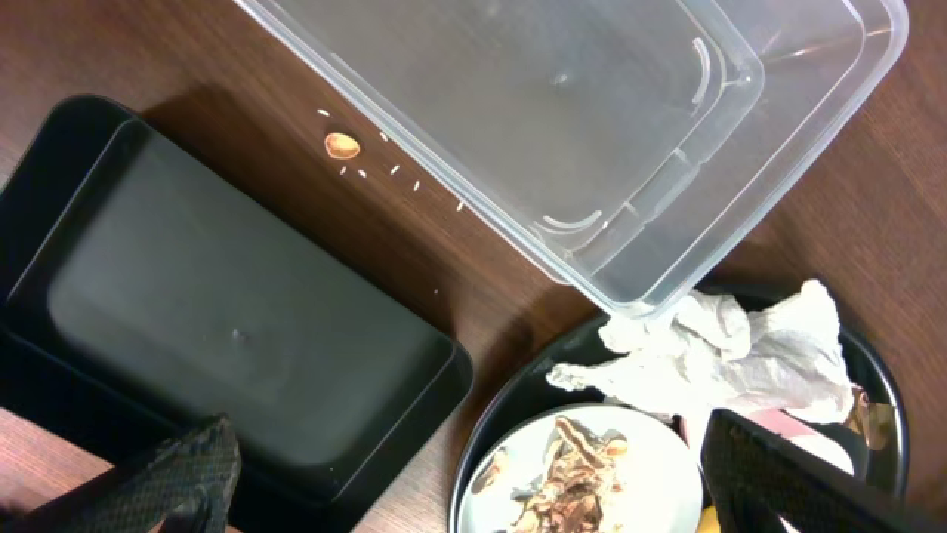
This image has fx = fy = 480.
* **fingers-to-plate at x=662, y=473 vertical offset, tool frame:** Down 22.8 cm
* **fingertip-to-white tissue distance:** 27.6 cm
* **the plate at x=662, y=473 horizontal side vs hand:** Right
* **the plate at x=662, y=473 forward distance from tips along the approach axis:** 18.7 cm
